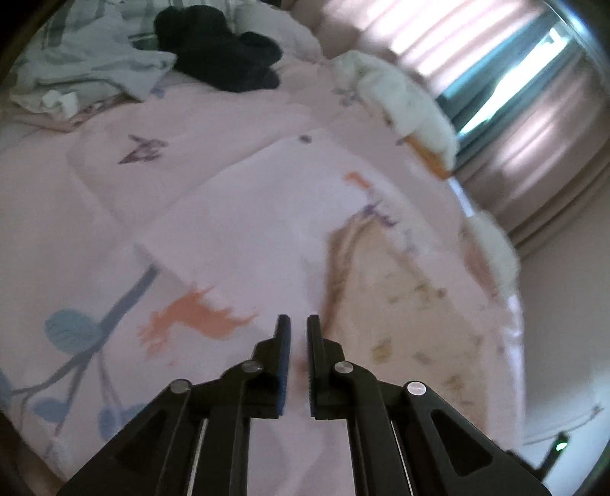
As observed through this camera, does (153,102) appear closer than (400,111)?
Yes

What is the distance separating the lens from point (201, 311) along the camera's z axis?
141mm

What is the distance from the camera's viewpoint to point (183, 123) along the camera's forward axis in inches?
8.86

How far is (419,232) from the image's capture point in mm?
438

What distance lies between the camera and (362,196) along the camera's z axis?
36.3 centimetres

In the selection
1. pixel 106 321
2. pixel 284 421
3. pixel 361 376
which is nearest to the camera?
pixel 361 376

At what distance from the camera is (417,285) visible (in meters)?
0.315

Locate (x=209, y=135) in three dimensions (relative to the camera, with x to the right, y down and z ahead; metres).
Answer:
(-0.114, -0.152, 0.238)

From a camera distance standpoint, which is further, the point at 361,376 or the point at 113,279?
the point at 113,279

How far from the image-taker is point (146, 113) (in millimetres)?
197

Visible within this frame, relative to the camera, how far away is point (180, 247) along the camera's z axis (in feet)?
0.504

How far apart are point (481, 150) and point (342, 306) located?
4.434ft

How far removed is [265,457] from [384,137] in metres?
0.655

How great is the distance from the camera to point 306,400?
5.66 inches

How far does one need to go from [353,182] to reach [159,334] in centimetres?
35.4

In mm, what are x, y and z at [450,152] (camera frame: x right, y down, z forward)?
(486, -366, 615)

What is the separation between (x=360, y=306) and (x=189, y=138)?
256 mm
